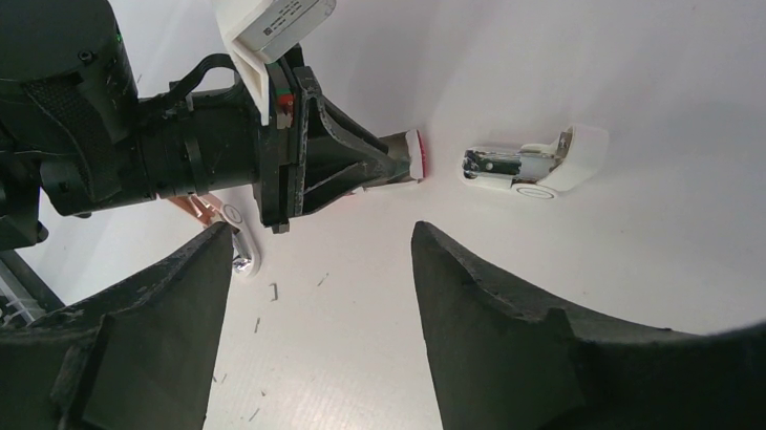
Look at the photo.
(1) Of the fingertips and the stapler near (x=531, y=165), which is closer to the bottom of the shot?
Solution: the fingertips
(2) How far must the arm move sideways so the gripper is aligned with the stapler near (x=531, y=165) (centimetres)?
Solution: right by 12.2 centimetres
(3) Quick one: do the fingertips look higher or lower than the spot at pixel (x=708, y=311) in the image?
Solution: higher
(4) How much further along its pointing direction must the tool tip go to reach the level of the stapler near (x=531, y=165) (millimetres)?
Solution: roughly 91 millimetres
